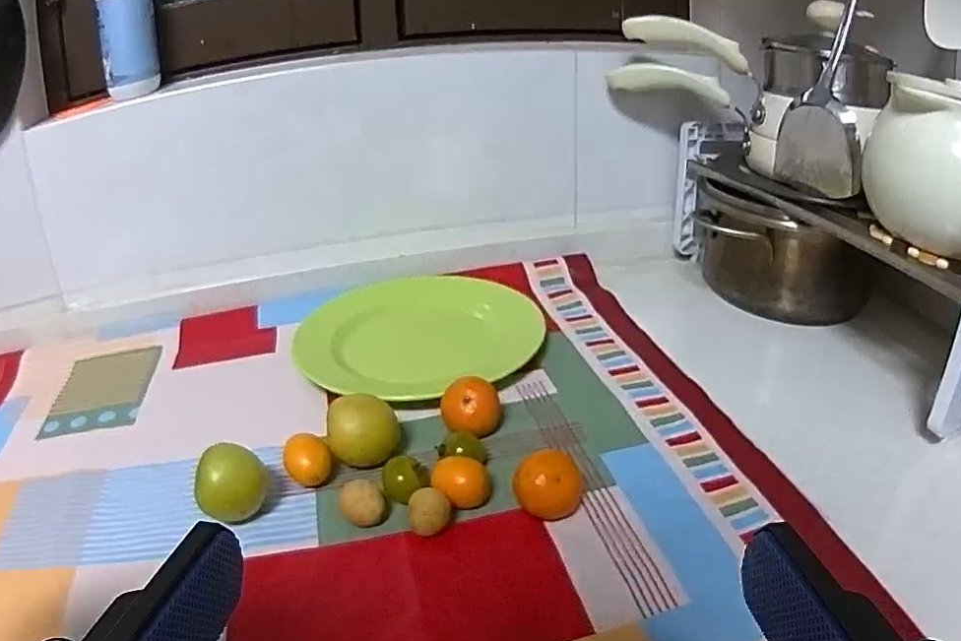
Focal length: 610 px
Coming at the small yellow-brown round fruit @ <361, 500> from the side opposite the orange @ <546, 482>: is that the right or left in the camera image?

Left.

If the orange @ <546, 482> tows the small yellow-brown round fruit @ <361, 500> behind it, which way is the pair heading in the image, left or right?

Right.

